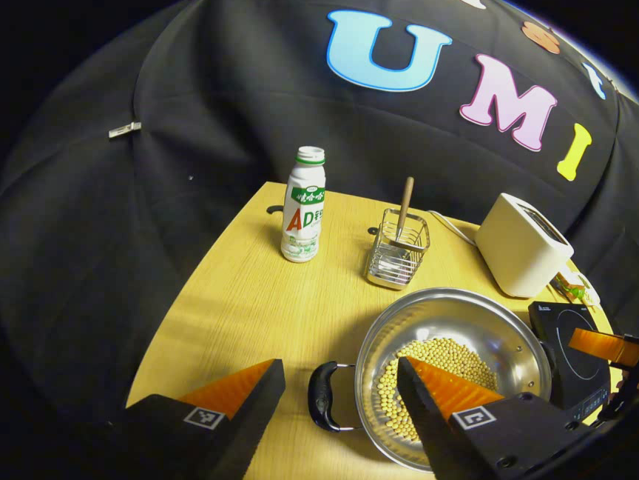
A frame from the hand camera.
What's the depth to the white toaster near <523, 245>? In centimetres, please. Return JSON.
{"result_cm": 36.7}
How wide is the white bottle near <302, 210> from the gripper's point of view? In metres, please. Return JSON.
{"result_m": 0.055}
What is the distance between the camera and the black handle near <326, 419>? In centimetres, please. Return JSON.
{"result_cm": 16.0}
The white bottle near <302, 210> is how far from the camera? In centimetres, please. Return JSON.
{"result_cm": 31.7}
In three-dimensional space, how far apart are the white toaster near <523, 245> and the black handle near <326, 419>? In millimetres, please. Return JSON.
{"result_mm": 467}
